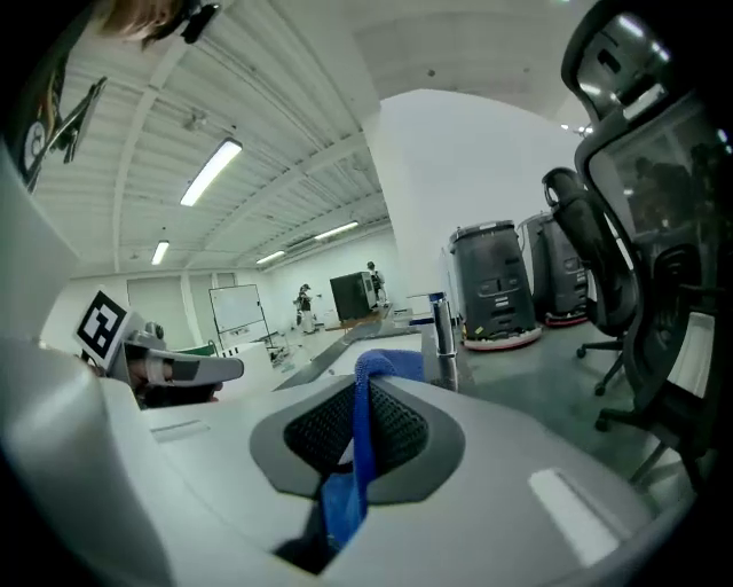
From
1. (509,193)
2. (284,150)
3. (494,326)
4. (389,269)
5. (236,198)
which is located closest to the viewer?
(494,326)

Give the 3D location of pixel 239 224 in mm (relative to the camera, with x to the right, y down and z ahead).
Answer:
(-2653, -1409, 3039)

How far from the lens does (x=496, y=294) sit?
1.18 m

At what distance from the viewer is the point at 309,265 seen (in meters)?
4.74

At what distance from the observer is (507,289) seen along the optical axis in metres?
1.14

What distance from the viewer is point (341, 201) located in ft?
11.63

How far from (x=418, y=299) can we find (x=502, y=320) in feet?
2.37

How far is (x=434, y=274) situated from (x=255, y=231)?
13.485 feet

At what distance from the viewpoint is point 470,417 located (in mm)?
54

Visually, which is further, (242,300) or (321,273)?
(321,273)

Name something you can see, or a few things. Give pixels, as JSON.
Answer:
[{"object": "cloth", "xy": [340, 509]}]

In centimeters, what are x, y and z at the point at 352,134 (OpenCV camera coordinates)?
(-18.1, -205.5, 181.3)

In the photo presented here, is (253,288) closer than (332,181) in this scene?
No

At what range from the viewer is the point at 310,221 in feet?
13.33

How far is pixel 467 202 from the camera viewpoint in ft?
5.38

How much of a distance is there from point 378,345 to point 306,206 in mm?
3599

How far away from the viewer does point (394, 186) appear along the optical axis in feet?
4.31

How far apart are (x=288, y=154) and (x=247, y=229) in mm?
2307
